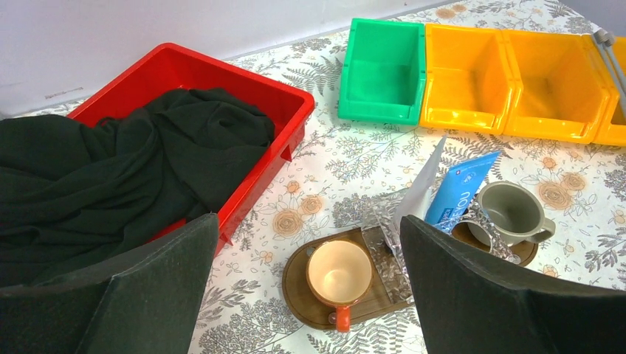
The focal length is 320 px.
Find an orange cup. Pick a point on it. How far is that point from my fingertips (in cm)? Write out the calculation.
Where the fingertips would meet: at (309, 220), depth ~ 14.9 cm
Orange cup: at (339, 265), depth ~ 31.0 cm
Ahead = object depth - fingertip depth = 31.0 - 14.9 = 16.1 cm
Right of the fingertips ~ 2.7 cm
Down from the fingertips ~ 6.5 cm
Straight-line distance = sqrt(ahead**2 + right**2 + down**2) = sqrt(16.1**2 + 2.7**2 + 6.5**2) = 17.6 cm
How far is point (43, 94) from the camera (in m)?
0.552
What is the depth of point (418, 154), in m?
0.473
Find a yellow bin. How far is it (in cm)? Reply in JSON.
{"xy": [470, 94], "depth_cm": 53.5}
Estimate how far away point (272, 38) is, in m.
0.634
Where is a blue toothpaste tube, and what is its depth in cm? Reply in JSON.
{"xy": [463, 178], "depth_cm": 26.1}
